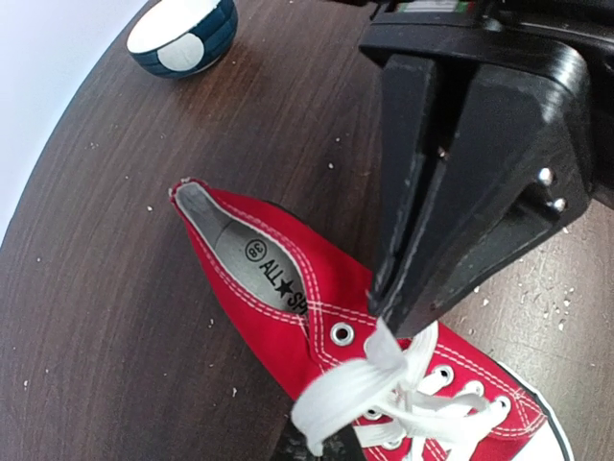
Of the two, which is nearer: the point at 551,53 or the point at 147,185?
the point at 551,53

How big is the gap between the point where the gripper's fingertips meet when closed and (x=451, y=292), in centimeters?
5.5

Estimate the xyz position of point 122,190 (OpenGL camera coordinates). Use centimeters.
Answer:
(-17.7, 4.5, -25.8)

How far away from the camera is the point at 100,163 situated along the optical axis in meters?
0.280

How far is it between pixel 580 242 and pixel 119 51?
570mm

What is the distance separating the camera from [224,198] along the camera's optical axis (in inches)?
5.98

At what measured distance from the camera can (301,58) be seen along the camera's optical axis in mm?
255

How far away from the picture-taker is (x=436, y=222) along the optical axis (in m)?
0.073

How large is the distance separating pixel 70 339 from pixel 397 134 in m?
0.307

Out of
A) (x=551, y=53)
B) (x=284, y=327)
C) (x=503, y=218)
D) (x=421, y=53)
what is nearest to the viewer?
(x=551, y=53)

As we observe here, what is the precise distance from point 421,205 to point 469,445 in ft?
0.352

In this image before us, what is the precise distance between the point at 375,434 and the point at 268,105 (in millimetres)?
238

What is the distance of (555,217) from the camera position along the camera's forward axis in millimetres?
78

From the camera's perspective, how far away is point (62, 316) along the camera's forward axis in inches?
9.26

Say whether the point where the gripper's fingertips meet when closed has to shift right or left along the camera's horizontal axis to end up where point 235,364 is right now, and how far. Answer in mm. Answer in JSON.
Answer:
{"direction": "left", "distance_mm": 51}

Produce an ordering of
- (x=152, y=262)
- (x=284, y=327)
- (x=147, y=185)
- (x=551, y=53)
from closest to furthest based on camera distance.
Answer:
(x=551, y=53)
(x=284, y=327)
(x=152, y=262)
(x=147, y=185)

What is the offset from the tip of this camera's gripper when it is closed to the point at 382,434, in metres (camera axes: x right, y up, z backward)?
(0.026, -0.027, -0.022)

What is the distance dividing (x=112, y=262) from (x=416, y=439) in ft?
0.834

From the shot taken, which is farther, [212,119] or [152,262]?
[212,119]

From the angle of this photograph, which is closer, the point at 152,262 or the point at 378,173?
the point at 378,173

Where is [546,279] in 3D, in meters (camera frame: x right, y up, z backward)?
(0.139, -0.024, -0.159)

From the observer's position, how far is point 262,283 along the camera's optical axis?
179 millimetres

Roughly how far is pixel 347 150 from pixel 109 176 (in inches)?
9.06

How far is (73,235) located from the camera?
0.260m

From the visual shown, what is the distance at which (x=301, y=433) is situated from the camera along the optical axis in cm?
6.9

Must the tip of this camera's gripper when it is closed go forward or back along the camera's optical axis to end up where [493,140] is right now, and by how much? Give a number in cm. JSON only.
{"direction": "back", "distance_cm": 3.7}

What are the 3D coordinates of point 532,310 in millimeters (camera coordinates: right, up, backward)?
(127, -41, -157)
